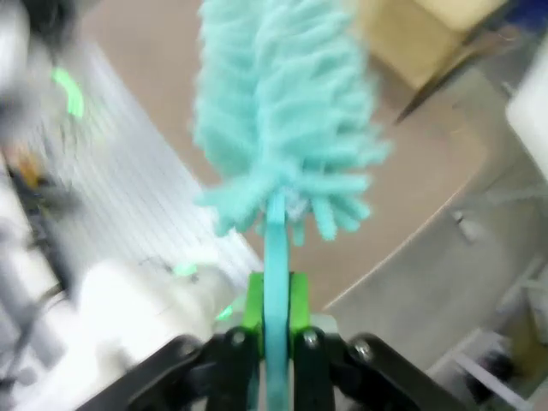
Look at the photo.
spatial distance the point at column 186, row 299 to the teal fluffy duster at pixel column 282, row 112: 44.0 centimetres
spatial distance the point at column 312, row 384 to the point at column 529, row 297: 191.3 centimetres
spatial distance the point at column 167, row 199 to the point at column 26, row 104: 74.3 centimetres
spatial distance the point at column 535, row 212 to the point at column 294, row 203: 199.7 centimetres
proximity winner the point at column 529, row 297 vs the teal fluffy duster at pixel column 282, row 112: the teal fluffy duster at pixel column 282, row 112
